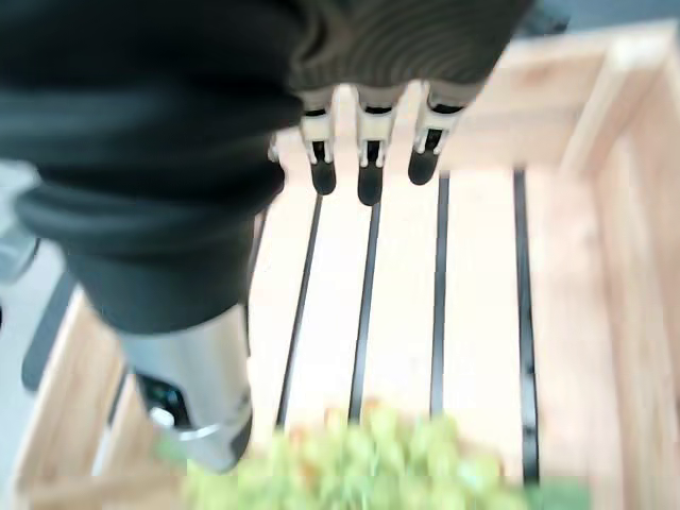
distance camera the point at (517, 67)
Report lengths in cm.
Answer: 27.1
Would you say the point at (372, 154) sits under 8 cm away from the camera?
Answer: No
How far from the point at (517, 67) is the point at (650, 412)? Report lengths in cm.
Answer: 27.3
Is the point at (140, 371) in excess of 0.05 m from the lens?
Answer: Yes
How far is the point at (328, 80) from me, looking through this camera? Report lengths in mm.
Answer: 71
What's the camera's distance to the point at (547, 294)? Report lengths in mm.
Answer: 311
